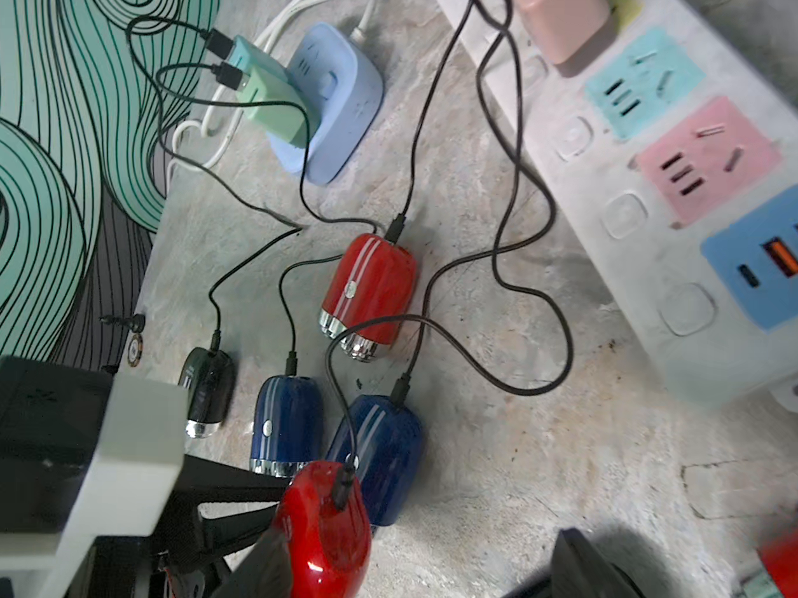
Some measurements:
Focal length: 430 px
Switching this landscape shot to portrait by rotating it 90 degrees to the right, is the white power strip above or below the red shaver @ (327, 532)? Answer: below
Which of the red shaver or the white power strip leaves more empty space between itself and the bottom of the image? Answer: the white power strip
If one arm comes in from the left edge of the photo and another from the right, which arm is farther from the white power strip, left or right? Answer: left
